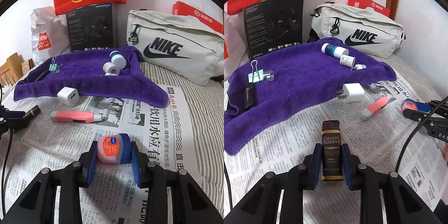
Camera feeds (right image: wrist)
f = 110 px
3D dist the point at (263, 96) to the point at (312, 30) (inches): 15.7
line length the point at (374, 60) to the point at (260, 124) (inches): 10.9
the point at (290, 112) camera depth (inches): 5.6
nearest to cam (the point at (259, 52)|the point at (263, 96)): point at (263, 96)
